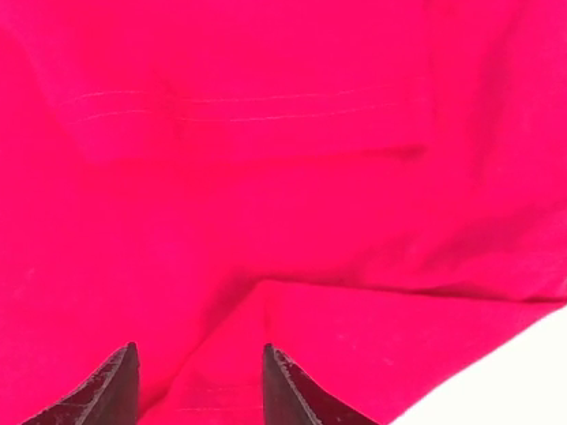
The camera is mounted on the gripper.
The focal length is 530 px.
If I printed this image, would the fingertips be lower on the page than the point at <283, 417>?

no

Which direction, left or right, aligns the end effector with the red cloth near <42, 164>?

left

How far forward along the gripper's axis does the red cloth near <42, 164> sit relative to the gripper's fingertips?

0.086 metres

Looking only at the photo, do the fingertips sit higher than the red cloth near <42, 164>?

no

